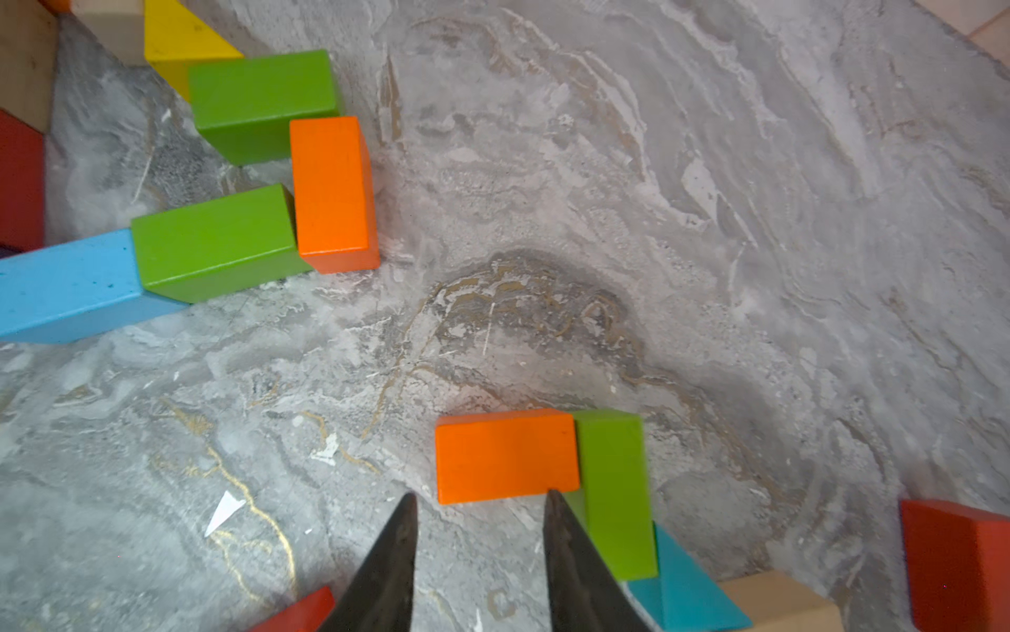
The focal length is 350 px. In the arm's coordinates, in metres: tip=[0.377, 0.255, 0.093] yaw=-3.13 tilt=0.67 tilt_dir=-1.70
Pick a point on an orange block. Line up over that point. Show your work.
Orange block: pixel (503, 455)
Where the gripper would land: (472, 470)
Gap right in the picture ≈ 0.013 m
Gap up in the picture ≈ 0.006 m
Picture right, in the arm's axes = (cos(yaw), sin(yaw)) = (cos(-3.13), sin(-3.13)) = (-1.000, -0.012)
Picture up, in the arm's axes = (-sin(yaw), cos(yaw)) = (0.012, -1.000)
Move = gap right · picture right + gap up · picture up = 0.013 · (-1.000, -0.012) + 0.006 · (0.012, -1.000) = (-0.013, -0.006) m
New position = tip + move = (0.377, 0.255) + (-0.013, -0.006) = (0.364, 0.249) m
Distance to move = √((-0.013)² + (-0.006)²) = 0.014 m
Already lined up (within 0.02 m)? 0.014 < 0.02, so yes
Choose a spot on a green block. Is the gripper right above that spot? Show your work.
Green block: pixel (212, 248)
Where the gripper would land: (472, 470)
Gap right in the picture ≈ -0.110 m
Gap up in the picture ≈ 0.082 m
Picture right, in the arm's axes = (cos(yaw), sin(yaw)) = (cos(-3.13), sin(-3.13)) = (-1.000, -0.012)
Picture up, in the arm's axes = (-sin(yaw), cos(yaw)) = (0.012, -1.000)
Move = gap right · picture right + gap up · picture up = -0.110 · (-1.000, -0.012) + 0.082 · (0.012, -1.000) = (0.111, -0.081) m
New position = tip + move = (0.377, 0.255) + (0.111, -0.081) = (0.488, 0.174) m
Distance to move = √(0.111² + (-0.081)²) = 0.137 m
Lined up (within 0.02 m)? 0.137 ≥ 0.02, so no
